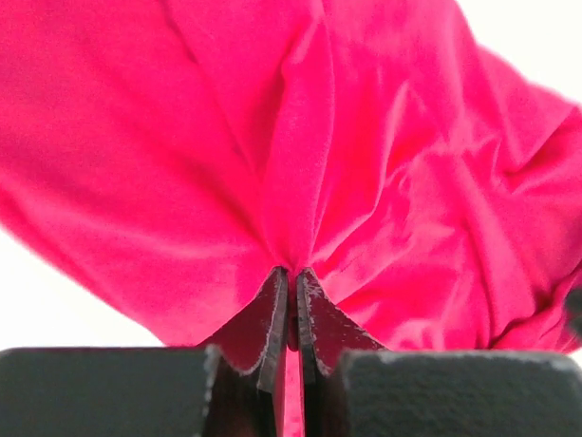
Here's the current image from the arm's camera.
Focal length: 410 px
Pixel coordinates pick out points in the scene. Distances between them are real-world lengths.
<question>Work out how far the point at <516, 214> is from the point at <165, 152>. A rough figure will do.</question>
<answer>221 mm.</answer>
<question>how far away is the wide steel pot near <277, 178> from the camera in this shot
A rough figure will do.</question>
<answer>I can't tell, because I don't see any wide steel pot.</answer>
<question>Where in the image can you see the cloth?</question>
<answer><348, 164></answer>
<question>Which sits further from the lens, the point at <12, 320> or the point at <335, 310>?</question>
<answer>The point at <12, 320>.</answer>
